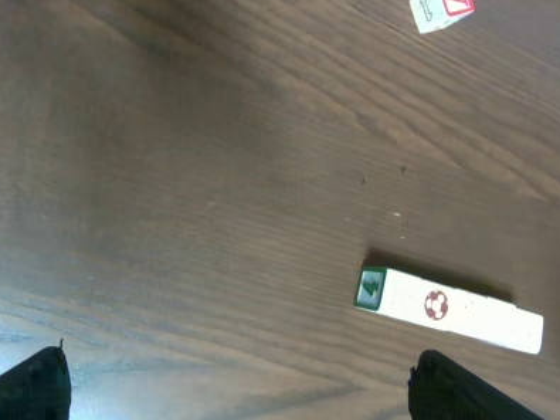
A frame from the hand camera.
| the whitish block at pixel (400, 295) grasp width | 29mm |
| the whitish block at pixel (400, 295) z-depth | 302mm |
